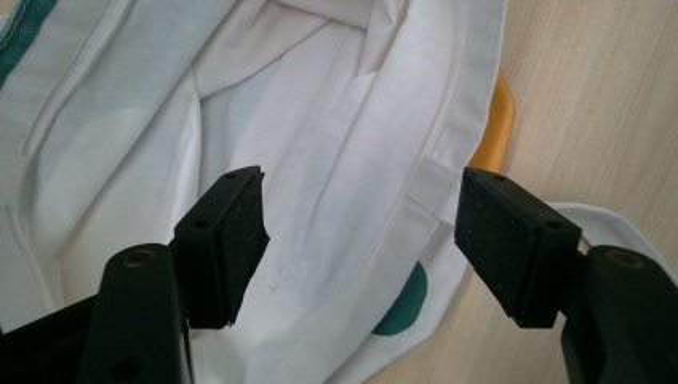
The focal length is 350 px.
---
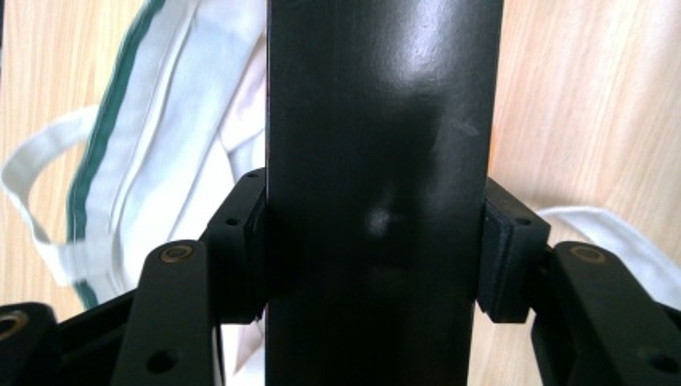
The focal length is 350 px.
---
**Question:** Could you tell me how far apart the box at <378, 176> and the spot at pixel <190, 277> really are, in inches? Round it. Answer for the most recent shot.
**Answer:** 2 inches

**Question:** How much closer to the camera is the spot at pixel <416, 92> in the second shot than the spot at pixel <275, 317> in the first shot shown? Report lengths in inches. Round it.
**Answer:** 6 inches

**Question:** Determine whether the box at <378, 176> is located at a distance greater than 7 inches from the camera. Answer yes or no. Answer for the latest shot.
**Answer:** no

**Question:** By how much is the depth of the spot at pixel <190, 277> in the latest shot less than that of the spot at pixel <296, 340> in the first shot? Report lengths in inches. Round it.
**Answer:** 6 inches

